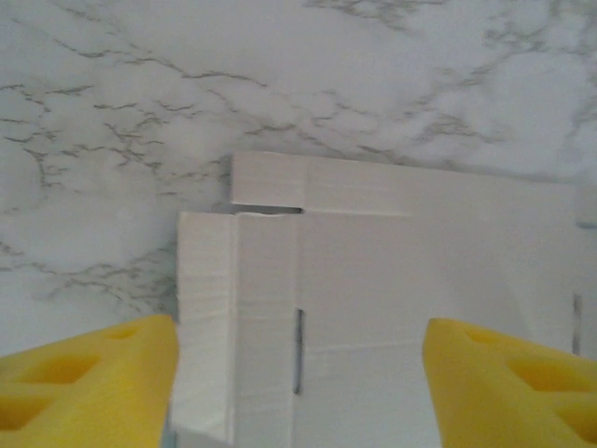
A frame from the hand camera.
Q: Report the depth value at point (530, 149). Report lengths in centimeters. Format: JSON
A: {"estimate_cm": 23.2}
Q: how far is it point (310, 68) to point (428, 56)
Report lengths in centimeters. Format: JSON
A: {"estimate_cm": 7.5}
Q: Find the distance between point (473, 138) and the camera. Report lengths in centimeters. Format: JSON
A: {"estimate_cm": 21.5}
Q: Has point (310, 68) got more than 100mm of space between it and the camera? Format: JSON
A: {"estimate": true}
